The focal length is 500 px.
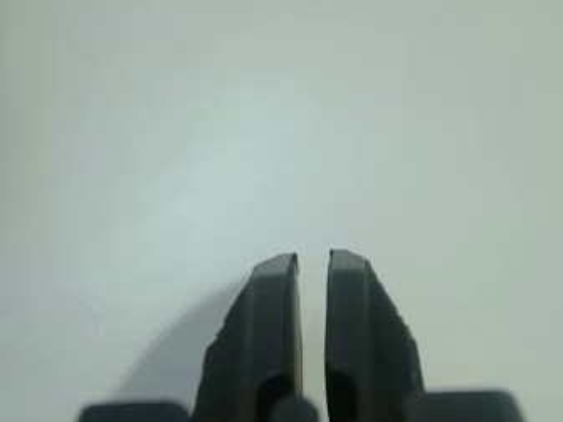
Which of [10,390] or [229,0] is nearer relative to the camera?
[10,390]

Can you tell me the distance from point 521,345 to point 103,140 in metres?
0.148

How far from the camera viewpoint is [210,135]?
4.98 inches

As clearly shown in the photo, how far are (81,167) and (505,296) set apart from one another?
0.461 feet

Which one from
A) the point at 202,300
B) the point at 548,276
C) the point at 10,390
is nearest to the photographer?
the point at 10,390

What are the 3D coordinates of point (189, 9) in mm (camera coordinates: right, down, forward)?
(-23, -49, 133)

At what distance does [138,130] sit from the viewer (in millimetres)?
117

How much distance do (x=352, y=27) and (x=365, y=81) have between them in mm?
17

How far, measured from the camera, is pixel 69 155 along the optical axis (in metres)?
0.107

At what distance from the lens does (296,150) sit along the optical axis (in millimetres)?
139

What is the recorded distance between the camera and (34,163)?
0.339ft

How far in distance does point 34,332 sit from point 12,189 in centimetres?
2.8

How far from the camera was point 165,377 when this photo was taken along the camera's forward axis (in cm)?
10.2

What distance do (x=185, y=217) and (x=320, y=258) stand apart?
0.038 meters

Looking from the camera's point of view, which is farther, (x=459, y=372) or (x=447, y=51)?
(x=447, y=51)

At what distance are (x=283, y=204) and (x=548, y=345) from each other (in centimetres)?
12.0

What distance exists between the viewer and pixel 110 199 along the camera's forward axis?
10.9 cm

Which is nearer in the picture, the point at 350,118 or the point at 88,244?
the point at 88,244

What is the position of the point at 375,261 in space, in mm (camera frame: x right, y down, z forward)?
(27, 15, 143)

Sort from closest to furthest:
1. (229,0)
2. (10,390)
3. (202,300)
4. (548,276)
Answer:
(10,390)
(202,300)
(229,0)
(548,276)

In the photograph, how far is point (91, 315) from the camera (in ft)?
0.327

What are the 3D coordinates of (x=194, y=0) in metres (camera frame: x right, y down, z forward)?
(-0.021, -0.052, 0.135)

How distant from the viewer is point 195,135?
12.4cm
